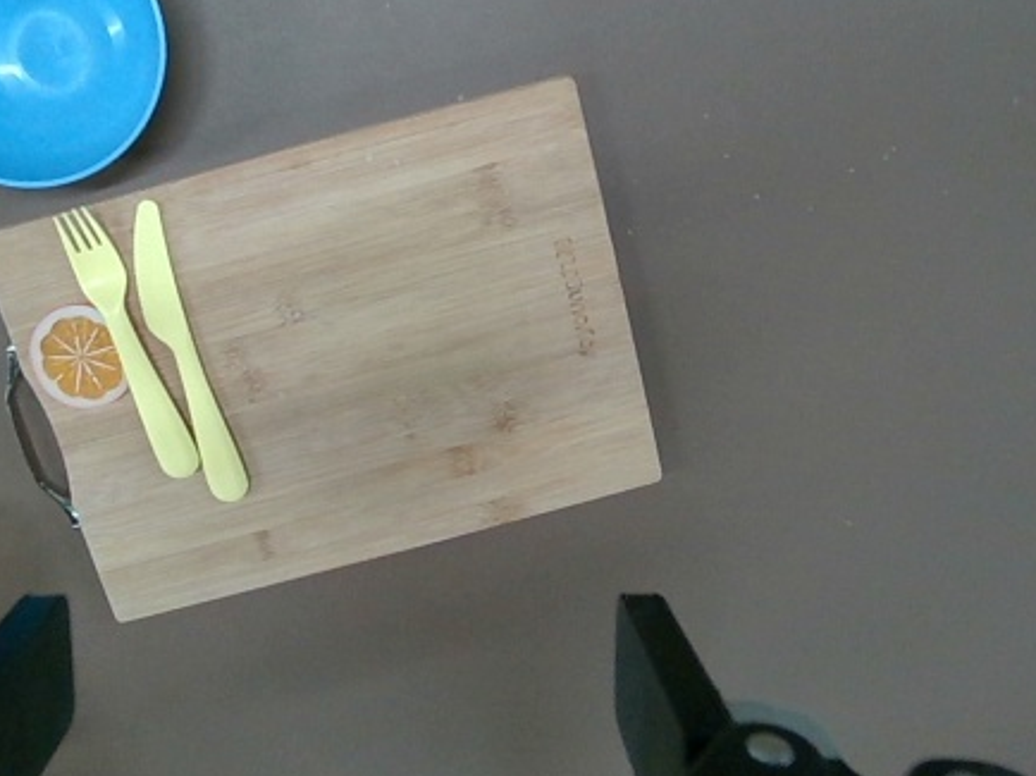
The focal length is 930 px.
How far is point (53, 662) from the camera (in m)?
0.145
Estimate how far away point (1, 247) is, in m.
0.490
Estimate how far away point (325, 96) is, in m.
0.495
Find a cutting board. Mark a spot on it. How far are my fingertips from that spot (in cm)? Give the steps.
Where the fingertips would meet: at (345, 615), depth ≈ 16.4 cm
Cutting board: at (404, 297), depth ≈ 50.3 cm
Ahead = object depth - fingertip depth = 50.3 - 16.4 = 33.9 cm
Right of the fingertips ≈ 1.1 cm
Down from the fingertips ≈ -4.5 cm
Total distance = √(ahead² + right² + down²) = √(33.9² + 1.1² + (-4.5)²) = 34.2 cm
